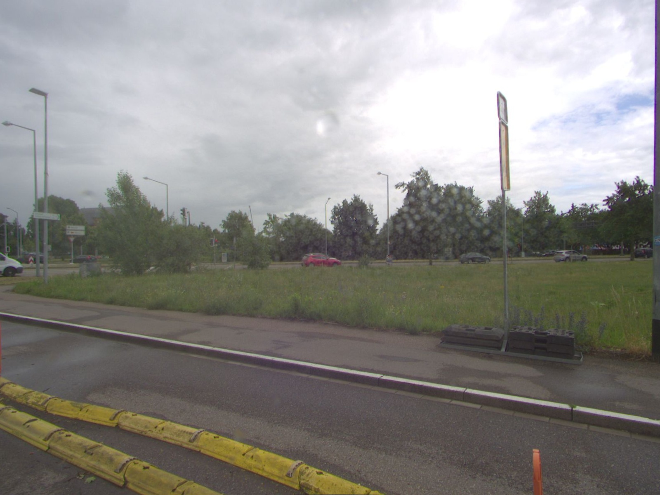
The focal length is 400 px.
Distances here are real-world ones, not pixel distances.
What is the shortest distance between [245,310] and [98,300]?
5965 mm

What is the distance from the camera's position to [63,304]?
11982mm

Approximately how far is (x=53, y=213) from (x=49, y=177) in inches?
59.2

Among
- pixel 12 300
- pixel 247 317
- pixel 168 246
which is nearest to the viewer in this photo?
pixel 247 317

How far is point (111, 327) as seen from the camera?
8.39 m

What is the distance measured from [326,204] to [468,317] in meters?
61.1

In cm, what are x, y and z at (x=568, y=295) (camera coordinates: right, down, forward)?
(793, 153, 1332)

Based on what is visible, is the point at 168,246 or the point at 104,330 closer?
the point at 104,330

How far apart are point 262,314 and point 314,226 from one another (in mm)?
58688

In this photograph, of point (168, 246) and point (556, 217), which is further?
point (556, 217)

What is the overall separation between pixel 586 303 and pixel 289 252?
62800 millimetres

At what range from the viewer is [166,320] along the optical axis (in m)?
8.97

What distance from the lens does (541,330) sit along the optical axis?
19.5 ft

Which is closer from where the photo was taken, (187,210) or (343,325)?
(343,325)

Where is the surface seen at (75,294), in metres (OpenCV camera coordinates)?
(-8.39, 1.49, 13.50)

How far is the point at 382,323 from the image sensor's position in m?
7.47

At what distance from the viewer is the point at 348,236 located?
68998mm

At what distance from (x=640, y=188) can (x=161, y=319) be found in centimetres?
6094

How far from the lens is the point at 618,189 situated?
53.5 m

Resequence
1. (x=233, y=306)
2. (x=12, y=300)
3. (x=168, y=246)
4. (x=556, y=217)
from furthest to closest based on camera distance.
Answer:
(x=556, y=217) → (x=168, y=246) → (x=12, y=300) → (x=233, y=306)

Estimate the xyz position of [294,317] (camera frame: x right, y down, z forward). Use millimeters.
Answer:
(-749, 1425, 8552)

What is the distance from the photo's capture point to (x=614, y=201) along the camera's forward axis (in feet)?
176

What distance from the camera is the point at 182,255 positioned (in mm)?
26791
